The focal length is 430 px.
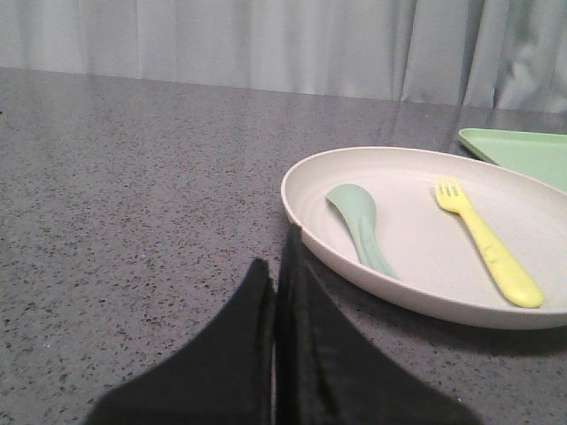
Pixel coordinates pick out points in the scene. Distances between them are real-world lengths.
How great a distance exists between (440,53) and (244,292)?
71.8 cm

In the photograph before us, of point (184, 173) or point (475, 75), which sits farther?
point (475, 75)

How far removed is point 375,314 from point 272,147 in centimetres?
27.3

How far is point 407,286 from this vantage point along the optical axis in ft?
0.698

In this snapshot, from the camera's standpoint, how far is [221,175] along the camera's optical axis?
39.1 centimetres

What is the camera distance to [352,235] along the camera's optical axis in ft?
0.983

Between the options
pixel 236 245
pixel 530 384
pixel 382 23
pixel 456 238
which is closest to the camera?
pixel 530 384

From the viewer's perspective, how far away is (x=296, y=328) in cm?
9.0

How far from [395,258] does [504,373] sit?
0.310 feet

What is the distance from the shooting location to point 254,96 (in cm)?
69.5

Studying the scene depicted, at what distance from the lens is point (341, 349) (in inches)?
3.00

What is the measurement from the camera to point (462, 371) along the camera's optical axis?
204 millimetres

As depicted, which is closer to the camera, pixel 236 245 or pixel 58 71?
pixel 236 245

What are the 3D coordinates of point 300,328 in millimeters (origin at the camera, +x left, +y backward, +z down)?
(-3, -86, 27)

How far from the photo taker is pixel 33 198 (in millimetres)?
321

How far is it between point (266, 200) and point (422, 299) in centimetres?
16.9

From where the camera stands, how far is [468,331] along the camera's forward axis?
0.229 meters

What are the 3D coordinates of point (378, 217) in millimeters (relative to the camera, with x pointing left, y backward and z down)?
(-73, -336, 19)

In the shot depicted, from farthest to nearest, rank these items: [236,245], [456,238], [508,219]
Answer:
[508,219], [456,238], [236,245]

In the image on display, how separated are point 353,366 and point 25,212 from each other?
29.9 centimetres

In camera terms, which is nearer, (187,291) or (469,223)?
(187,291)

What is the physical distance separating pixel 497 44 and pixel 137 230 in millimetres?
670

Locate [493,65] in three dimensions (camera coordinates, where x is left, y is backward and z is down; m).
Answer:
(-0.349, -0.730, -0.213)
